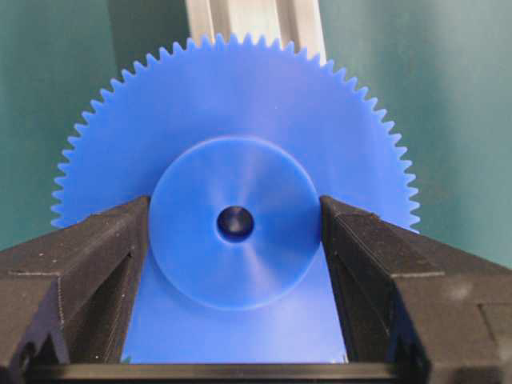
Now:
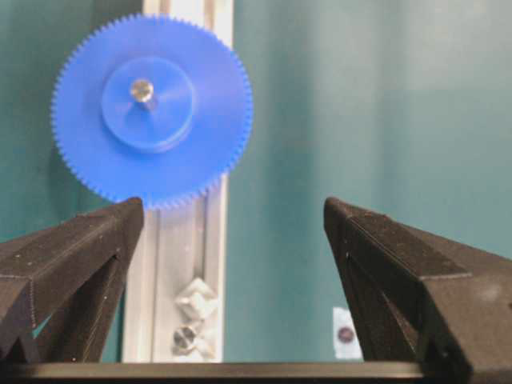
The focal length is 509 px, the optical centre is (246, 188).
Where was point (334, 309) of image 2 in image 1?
out of view
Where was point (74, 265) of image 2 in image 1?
on the gripper
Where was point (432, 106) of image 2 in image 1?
out of view
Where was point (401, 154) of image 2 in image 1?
out of view
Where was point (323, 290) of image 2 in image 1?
out of view
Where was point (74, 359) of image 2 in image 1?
on the gripper
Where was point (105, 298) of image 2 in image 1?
on the gripper
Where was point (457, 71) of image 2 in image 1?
out of view
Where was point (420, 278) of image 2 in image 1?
on the gripper
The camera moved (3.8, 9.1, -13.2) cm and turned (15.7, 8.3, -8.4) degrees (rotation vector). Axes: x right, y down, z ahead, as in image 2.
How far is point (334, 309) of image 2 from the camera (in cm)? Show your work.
Match in image 1: out of view, so can't triangulate
Depth by eye ≈ 34.6 cm
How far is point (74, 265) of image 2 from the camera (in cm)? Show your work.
Match in image 1: it moves with the camera, so can't triangulate
Depth by eye ≈ 11.2 cm
